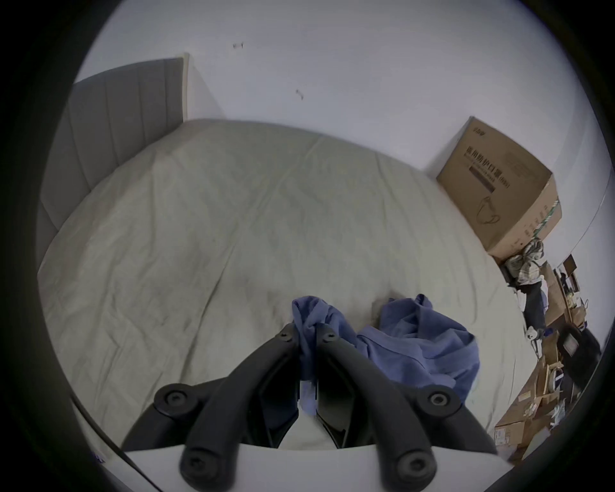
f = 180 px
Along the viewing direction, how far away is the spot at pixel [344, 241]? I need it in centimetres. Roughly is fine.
Estimated at 34 centimetres.

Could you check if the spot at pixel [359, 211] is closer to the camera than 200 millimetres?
no

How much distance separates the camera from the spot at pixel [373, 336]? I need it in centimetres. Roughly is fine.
Roughly 18 centimetres.

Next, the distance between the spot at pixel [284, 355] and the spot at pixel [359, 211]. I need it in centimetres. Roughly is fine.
roughly 38 centimetres

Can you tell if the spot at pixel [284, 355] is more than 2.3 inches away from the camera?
yes

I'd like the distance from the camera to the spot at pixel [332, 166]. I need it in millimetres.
531 millimetres from the camera.

